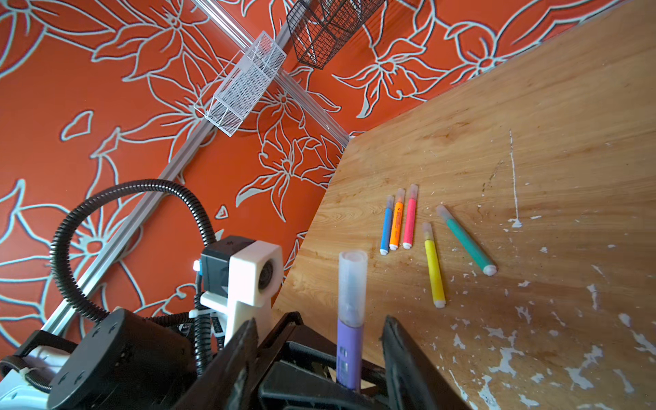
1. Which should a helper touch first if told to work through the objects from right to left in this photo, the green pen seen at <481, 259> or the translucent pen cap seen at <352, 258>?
the green pen
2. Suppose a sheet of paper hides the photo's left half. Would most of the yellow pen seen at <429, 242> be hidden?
no
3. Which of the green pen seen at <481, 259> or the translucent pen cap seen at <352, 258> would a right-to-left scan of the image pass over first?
the green pen
